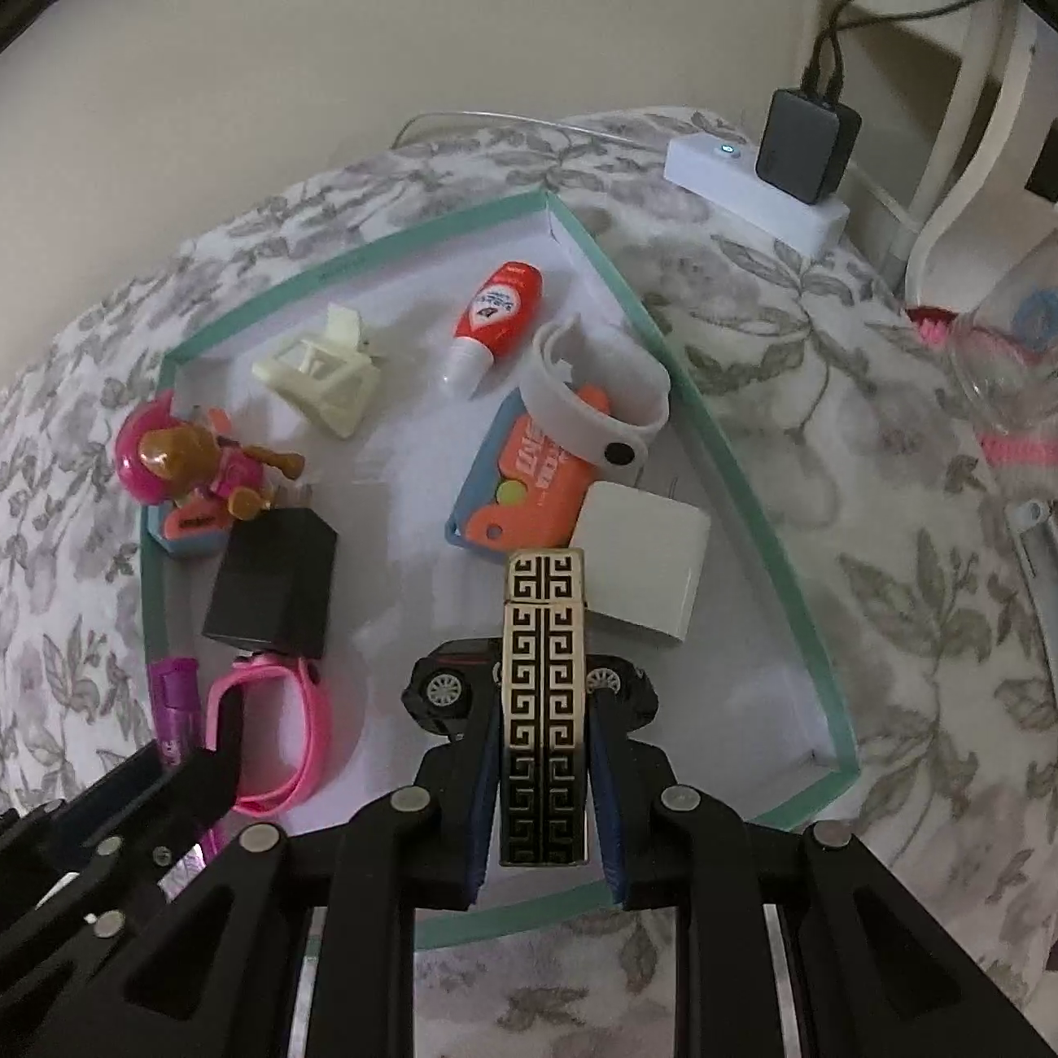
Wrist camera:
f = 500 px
**Question:** Camera-to-black toy car range? [millimeters] Format: JSON
**Answer:** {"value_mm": 138}

**Question:** Before the grasp: does the white cube fit within a 30 millimetres grip aperture? Format: JSON
**Answer:** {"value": false}

**Question:** From where the camera stands, is the cream clip or the power strip closer? Format: JSON
**Answer:** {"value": "cream clip"}

**Question:** What distance separates the black toy car seen at column 448, row 688 from the purple lighter seen at column 176, row 709? [millimeters] Format: JSON
**Answer:** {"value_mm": 81}

**Question:** What is the distance between the power strip seen at column 758, row 200 and the cream clip seen at column 322, row 379, measured point to point? [millimeters] Format: JSON
**Answer:** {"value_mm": 259}

**Question:** depth check: the purple lighter vs the black box, which is farther
Format: JSON
**Answer:** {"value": "black box"}

